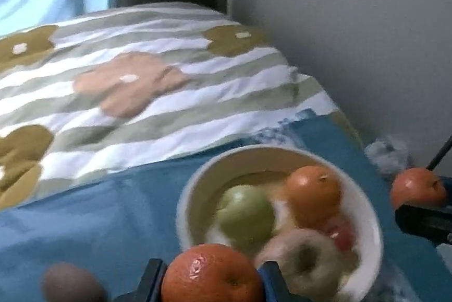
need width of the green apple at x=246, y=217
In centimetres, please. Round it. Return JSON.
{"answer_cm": 5}

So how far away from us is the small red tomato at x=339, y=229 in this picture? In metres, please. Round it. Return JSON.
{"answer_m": 0.30}

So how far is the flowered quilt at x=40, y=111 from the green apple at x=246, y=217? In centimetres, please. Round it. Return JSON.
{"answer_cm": 62}

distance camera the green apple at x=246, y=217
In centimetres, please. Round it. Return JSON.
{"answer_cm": 27}

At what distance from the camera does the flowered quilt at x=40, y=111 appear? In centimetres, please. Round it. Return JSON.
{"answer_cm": 67}

